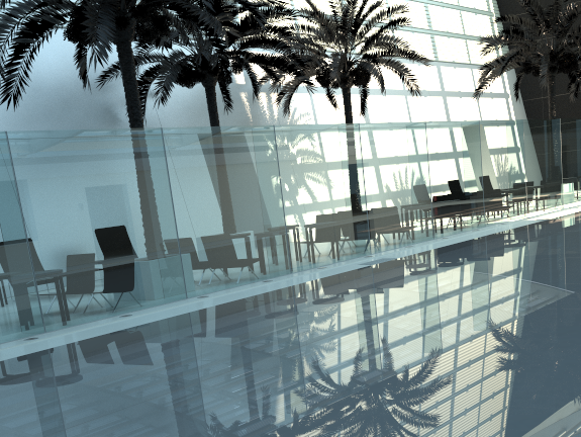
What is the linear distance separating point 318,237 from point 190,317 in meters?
5.48

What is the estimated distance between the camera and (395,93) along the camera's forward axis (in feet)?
111

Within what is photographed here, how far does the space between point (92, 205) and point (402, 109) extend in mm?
22342

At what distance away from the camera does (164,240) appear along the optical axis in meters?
14.2

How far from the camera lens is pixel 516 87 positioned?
3218cm

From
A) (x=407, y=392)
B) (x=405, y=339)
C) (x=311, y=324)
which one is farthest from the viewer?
(x=311, y=324)

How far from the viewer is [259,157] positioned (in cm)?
1626

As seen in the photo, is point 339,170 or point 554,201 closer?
point 339,170

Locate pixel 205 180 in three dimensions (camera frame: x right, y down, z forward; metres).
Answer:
(-1.39, -0.59, 15.08)

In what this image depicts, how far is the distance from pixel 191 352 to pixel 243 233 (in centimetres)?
634

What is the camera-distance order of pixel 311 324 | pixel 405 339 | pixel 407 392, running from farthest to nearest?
pixel 311 324 > pixel 405 339 > pixel 407 392

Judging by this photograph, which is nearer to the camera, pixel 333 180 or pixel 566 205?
pixel 333 180

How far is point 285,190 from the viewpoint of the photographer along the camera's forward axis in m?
16.8

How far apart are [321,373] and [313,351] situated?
43.9 inches

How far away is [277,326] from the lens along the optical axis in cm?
1069

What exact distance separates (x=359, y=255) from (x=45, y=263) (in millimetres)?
7881

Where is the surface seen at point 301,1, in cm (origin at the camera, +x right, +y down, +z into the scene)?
(38, -671, 3071)

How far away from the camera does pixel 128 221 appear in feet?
44.8

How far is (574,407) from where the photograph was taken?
5.61m

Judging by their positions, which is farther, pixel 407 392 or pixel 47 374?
pixel 47 374

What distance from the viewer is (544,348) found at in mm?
7578

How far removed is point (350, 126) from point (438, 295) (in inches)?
295

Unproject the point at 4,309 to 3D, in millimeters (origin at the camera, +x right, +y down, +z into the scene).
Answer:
(-3759, 1177, 11748)
